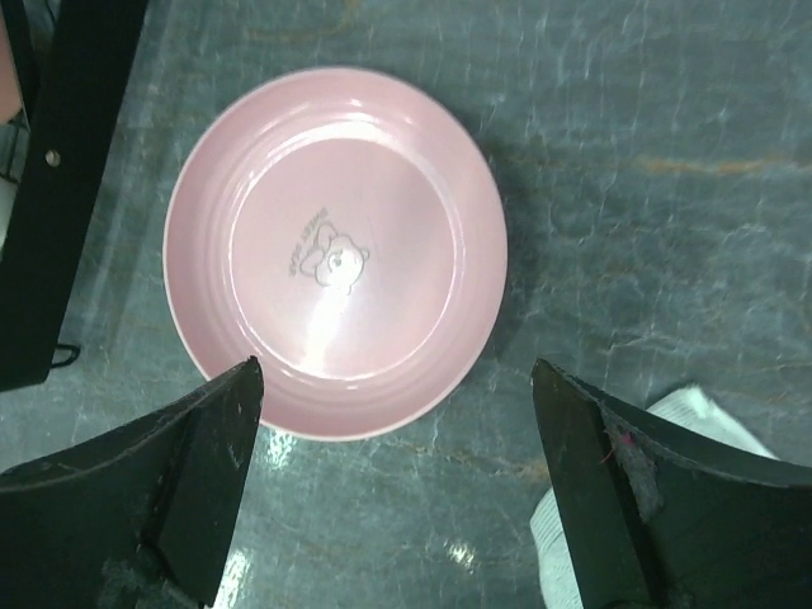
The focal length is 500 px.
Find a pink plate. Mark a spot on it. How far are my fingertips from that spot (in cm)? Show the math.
Where the fingertips would meet: pixel (397, 374), depth: about 14.9 cm
Pink plate: pixel (336, 244), depth: about 28.8 cm
Ahead = object depth - fingertip depth = 28.8 - 14.9 = 13.9 cm
Right of the fingertips: about -3.7 cm
Down from the fingertips: about -5.6 cm
Total distance = sqrt(ahead^2 + right^2 + down^2) = sqrt(13.9^2 + (-3.7)^2 + (-5.6)^2) = 15.4 cm
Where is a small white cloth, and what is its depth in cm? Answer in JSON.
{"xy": [689, 409], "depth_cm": 24.2}
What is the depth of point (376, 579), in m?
0.30
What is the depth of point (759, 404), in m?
0.24
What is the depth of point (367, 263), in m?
0.28
